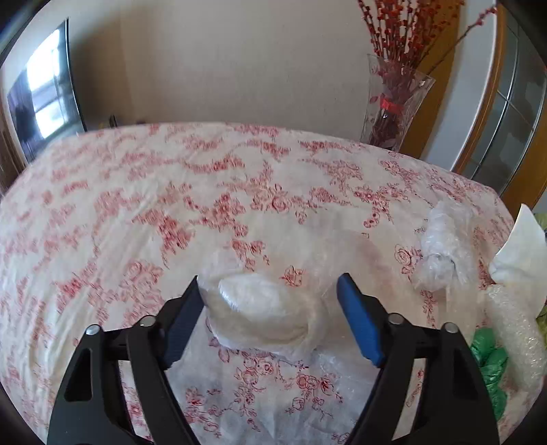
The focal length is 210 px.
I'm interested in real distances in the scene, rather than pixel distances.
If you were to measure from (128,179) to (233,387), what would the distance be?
0.232m

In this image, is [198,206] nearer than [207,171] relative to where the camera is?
Yes

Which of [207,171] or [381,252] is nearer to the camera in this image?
[381,252]

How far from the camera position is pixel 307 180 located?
20.9cm

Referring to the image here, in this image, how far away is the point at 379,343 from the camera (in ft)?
0.200

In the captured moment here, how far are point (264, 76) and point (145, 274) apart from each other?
670 mm

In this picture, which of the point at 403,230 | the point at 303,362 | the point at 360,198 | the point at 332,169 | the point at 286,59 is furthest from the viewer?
the point at 286,59

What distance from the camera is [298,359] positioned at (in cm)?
10.1

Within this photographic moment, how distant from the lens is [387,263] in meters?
0.149

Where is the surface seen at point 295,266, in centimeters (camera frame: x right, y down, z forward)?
(1.5, 3.0, 14.5)

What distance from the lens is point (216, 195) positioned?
0.188 m

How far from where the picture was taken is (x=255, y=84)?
1.928ft

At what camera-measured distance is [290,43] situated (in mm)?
466

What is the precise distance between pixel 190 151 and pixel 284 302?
8.74 inches

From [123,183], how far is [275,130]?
0.214 m

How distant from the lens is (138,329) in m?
0.061

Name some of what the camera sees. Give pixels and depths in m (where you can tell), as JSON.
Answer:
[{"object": "floral tablecloth", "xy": [171, 205], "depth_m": 0.177}, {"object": "TV", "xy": [44, 92]}, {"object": "crumpled clear plastic bag", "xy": [263, 311]}]

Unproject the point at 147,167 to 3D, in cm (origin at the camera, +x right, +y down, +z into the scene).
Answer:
(-15.2, -6.7, 21.7)
